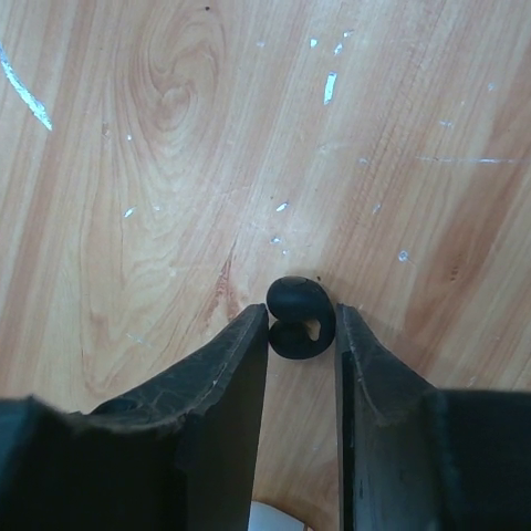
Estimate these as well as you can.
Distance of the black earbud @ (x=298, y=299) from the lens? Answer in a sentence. I'd estimate 0.147 metres.
